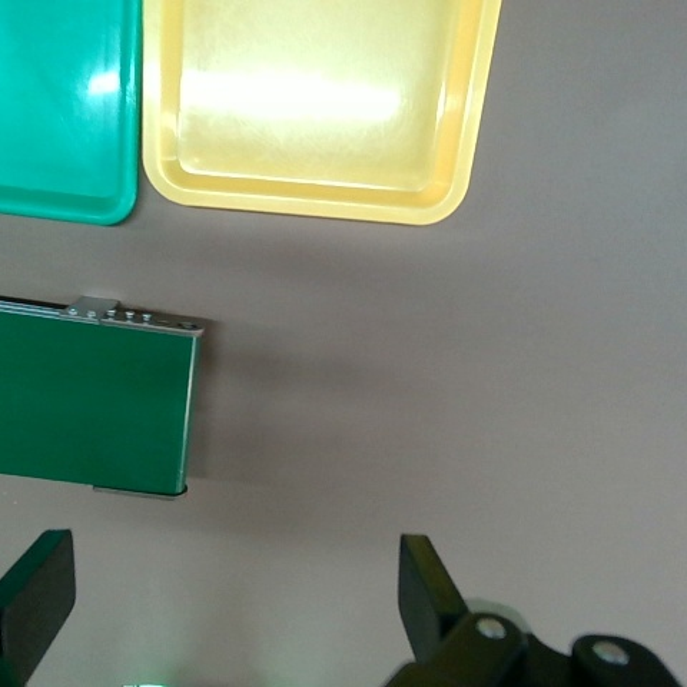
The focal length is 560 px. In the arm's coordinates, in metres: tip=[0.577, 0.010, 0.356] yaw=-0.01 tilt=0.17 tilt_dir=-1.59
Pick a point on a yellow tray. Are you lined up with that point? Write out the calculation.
Yellow tray: pixel (327, 108)
Spot straight below the gripper: (263, 299)
Gap right in the picture ≈ 0.055 m
Gap up in the picture ≈ 0.162 m
Picture right, in the arm's axes = (cos(yaw), sin(yaw)) = (cos(-0.01), sin(-0.01)) = (1.000, -0.010)
Picture up, in the arm's axes = (-sin(yaw), cos(yaw)) = (0.010, 1.000)
Move = gap right * picture right + gap up * picture up = 0.055 * (1.000, -0.010) + 0.162 * (0.010, 1.000) = (0.057, 0.161) m
Goal = tip + move = (0.577, 0.010) + (0.057, 0.161) = (0.634, 0.171) m
Distance to move = sqrt(0.057^2 + 0.161^2) = 0.171 m
Lined up (within 0.02 m)? 0.171 >= 0.02, so no
